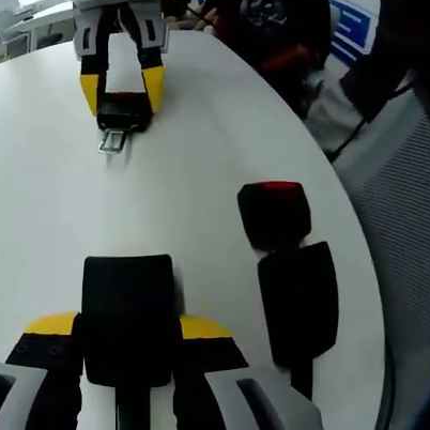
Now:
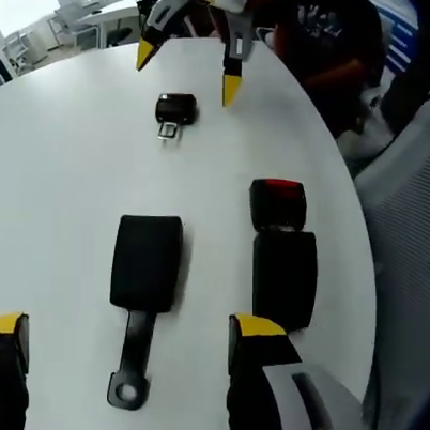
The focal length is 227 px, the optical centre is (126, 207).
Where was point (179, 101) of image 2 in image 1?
[129, 102]
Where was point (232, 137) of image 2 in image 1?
[198, 136]
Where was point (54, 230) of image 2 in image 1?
out of view
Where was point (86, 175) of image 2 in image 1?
[20, 205]
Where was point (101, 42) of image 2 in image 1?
[31, 48]
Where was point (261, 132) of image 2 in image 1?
[229, 127]
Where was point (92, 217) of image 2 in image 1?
[37, 264]
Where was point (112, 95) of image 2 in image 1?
[45, 100]
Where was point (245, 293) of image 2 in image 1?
[254, 329]
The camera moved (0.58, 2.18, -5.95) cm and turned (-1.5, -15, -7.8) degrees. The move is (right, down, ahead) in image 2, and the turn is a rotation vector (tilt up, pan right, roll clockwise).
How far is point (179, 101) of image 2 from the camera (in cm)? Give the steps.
Match in image 1: (129, 102)
Lens distortion: too large to triangulate
Depth by eye ≈ 26.4 cm
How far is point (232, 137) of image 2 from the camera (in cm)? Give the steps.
Match in image 1: (198, 136)
Lens distortion: too large to triangulate
Depth by eye ≈ 24.4 cm
